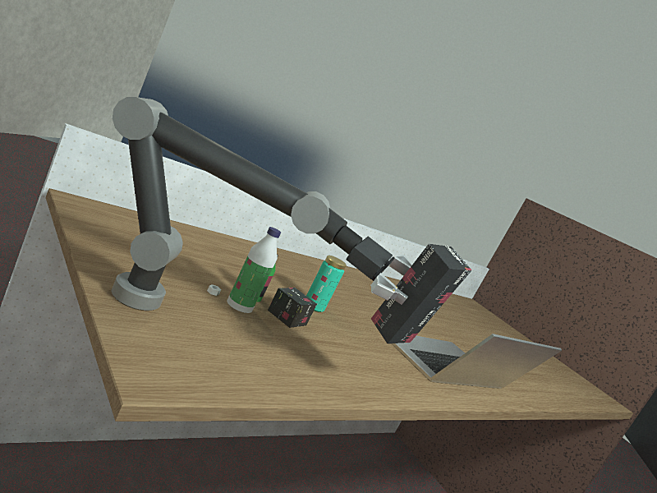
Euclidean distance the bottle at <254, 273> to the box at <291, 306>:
13 cm
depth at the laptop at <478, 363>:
133 cm
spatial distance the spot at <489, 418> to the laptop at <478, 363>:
16 cm
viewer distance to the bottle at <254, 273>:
117 cm
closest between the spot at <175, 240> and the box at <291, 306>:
the spot at <175, 240>
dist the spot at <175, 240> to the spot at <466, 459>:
201 cm
